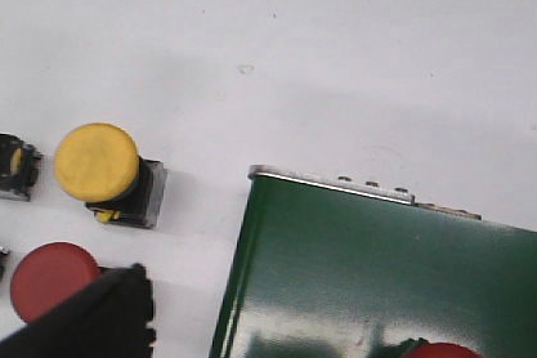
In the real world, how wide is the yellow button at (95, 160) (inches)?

1.4 inches

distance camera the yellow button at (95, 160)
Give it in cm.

Looks like 29.0 centimeters.

